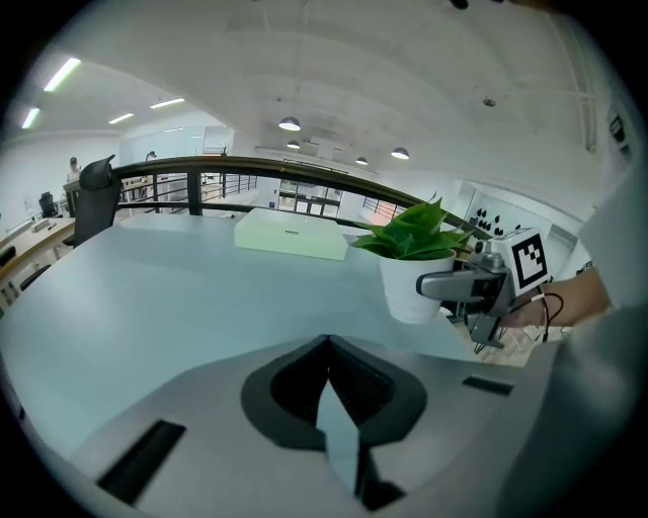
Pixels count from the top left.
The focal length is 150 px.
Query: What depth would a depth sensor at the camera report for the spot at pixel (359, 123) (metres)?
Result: 4.03 m.
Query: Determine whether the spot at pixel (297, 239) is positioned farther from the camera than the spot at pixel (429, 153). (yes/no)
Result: no
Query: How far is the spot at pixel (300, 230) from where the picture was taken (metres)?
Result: Depth: 0.44 m.
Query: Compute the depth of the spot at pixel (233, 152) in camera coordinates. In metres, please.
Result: Depth: 3.77 m.
